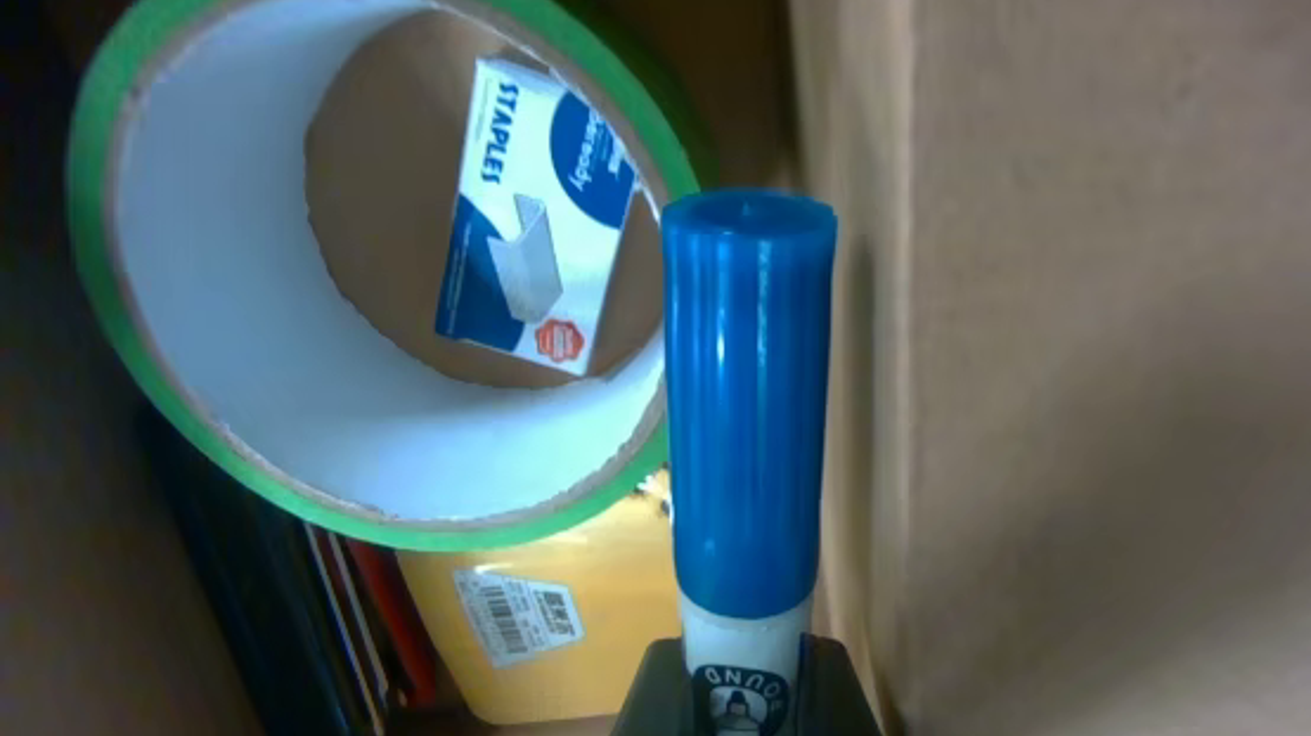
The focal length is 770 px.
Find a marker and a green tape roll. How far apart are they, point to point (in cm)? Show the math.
Marker: pixel (748, 240), depth ~ 6.2 cm
Green tape roll: pixel (150, 27), depth ~ 9.3 cm
Difference across the image ~ 8.0 cm
Depth difference = 9.3 - 6.2 = 3.1 cm
Straight-line distance = sqrt(difference across the image**2 + depth difference**2) = sqrt(8.0**2 + 3.1**2) = 8.6 cm
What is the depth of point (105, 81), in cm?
9.6
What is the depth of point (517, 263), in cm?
14.1
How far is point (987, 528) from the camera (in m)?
0.070
